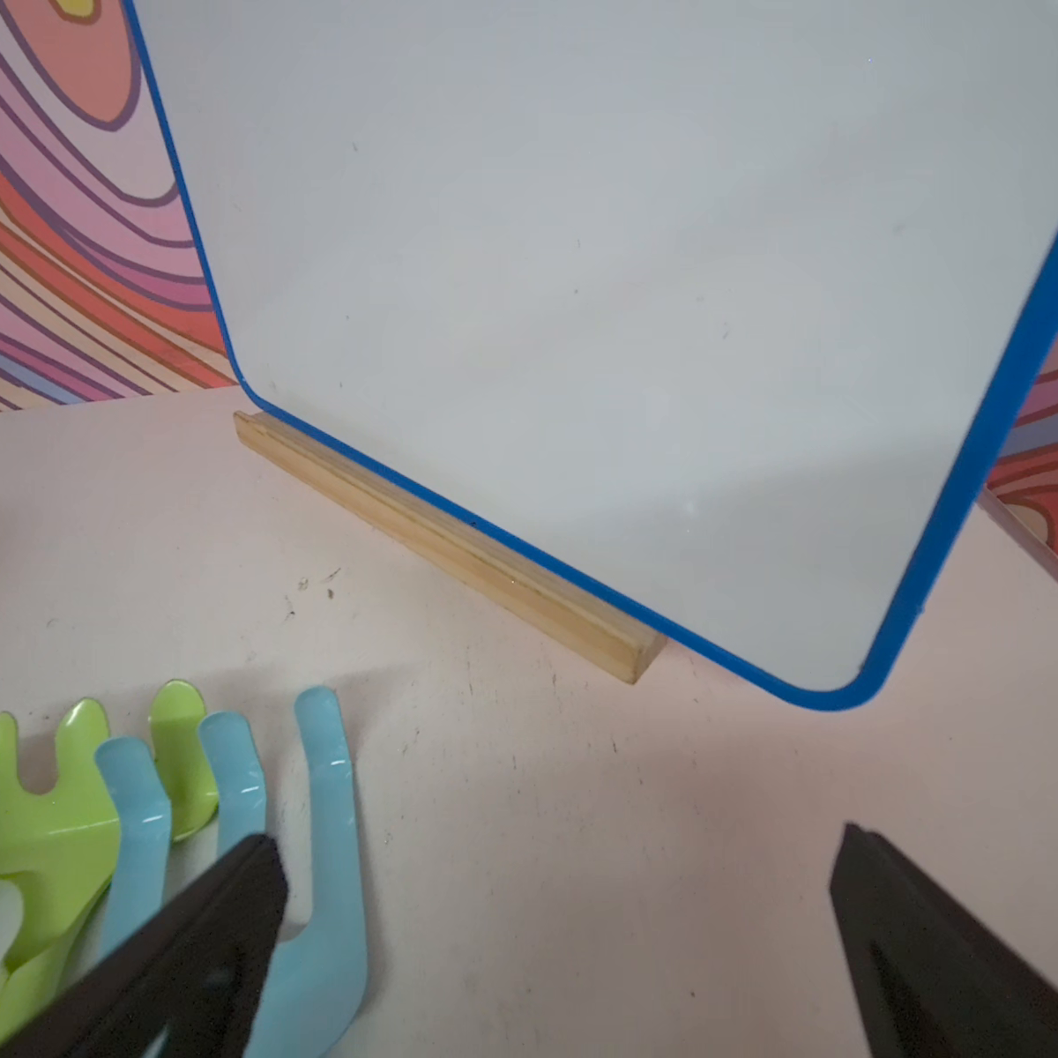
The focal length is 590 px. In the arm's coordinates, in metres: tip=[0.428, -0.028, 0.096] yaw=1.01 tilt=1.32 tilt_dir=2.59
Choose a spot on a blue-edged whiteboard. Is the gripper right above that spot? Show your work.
Blue-edged whiteboard: pixel (619, 322)
Going straight down, the gripper lands at: (573, 1012)
Gap right in the image ≈ 0.011 m
Gap up in the image ≈ 0.100 m
Image right, in the arm's axes = (cos(yaw), sin(yaw)) = (cos(1.01), sin(1.01)) = (0.532, 0.847)
Image up, in the arm's axes = (-sin(yaw), cos(yaw)) = (-0.847, 0.532)
Move = gap right × image right + gap up × image up = 0.011 × (0.532, 0.847) + 0.100 × (-0.847, 0.532) = (-0.079, 0.063) m
New position = tip + move = (0.428, -0.028) + (-0.079, 0.063) = (0.349, 0.035) m
Distance to move = √((-0.079)² + 0.063²) = 0.101 m
Lined up (within 0.02 m)? 0.101 ≥ 0.02, so no
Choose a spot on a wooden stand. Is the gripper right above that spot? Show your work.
Wooden stand: pixel (462, 549)
Going straight down, the gripper lands at: (573, 1012)
Gap right in the image ≈ -0.039 m
Gap up in the image ≈ 0.114 m
Image right, in the arm's axes = (cos(yaw), sin(yaw)) = (cos(1.01), sin(1.01)) = (0.532, 0.847)
Image up, in the arm's axes = (-sin(yaw), cos(yaw)) = (-0.847, 0.532)
Move = gap right × image right + gap up × image up = -0.039 × (0.532, 0.847) + 0.114 × (-0.847, 0.532) = (-0.117, 0.028) m
New position = tip + move = (0.428, -0.028) + (-0.117, 0.028) = (0.311, 0.000) m
Distance to move = √((-0.117)² + 0.028²) = 0.120 m
Lined up (within 0.02 m)? 0.120 ≥ 0.02, so no
